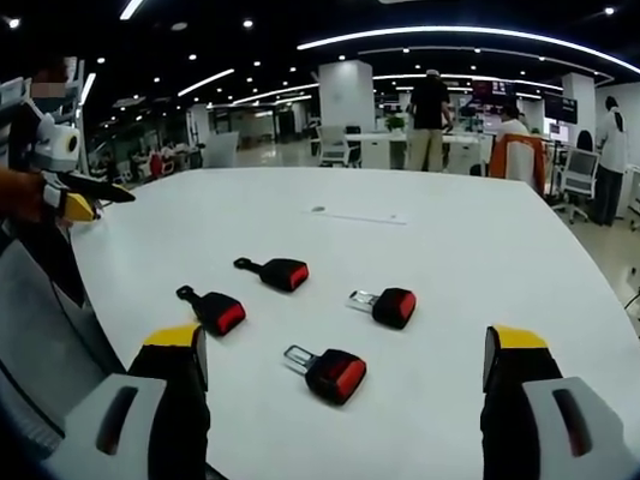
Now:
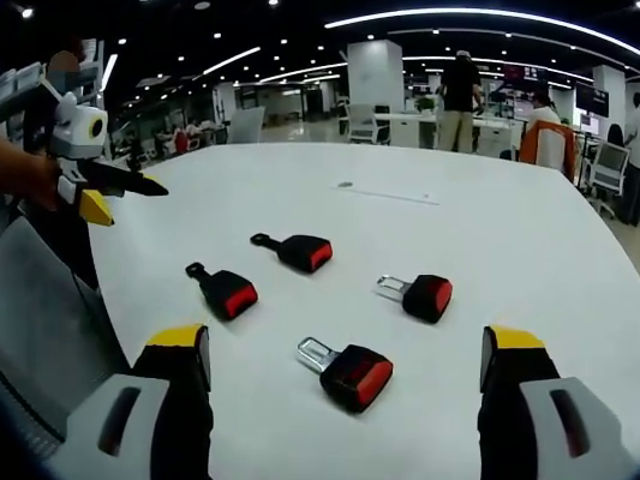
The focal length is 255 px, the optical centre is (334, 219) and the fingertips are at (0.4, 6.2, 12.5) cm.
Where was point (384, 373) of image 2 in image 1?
[359, 371]
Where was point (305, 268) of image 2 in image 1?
[285, 287]
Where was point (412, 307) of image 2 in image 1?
[381, 317]
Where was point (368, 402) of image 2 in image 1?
[347, 395]
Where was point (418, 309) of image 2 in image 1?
[386, 317]
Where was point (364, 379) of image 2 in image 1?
[342, 376]
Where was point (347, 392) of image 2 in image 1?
[329, 387]
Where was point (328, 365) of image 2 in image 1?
[311, 367]
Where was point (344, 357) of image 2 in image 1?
[323, 359]
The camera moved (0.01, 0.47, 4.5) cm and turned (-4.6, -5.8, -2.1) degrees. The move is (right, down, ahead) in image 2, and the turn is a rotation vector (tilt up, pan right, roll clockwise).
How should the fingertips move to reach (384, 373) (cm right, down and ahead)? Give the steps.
In image 1: (359, 371)
Lens distortion: significant, but it mostly cancels in the depth
Corrected for the turn = (359, 371) rotated by (4.6, 5.8, 2.1) degrees = (379, 348)
Disparity in y = 348 − 373 = -25 px
Pixels from centre = 348 − 219 = 129 px
Depth = (focal length × move down − pixels from centre × move ahead) ÷ disparity = (255 × 0.47 − 129 × 4.5) ÷ (-25) = (119.85 − 580.5) ÷ (-25) = -460.65 ÷ (-25) = 18.4 cm
Right of the camera ≈ 4.2 cm
Down from the camera ≈ 13.2 cm
Offset = (right, down, depth) − fingertips = (4.2, 13.2, 18.4) − (0.4, 6.2, 12.5) = (3.8, 7.0, 5.9) cm
Between the fingers? no
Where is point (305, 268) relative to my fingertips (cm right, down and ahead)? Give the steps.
In image 1: (285, 287)
Lens distortion: small
Corrected for the turn = (285, 287) rotated by (4.6, 5.8, 2.1) degrees = (310, 263)
Disparity in x = 310 − 305 = 5 px, too small to triangulate
Depth ≈ 34.4 cm
Right of the camera ≈ -4.0 cm
Down from the camera ≈ 6.8 cm
Offset = (right, down, depth) − fingertips = (-4.0, 6.8, 34.4) − (0.4, 6.2, 12.5) = (-4.4, 0.6, 21.9) cm
Between the fingers? no
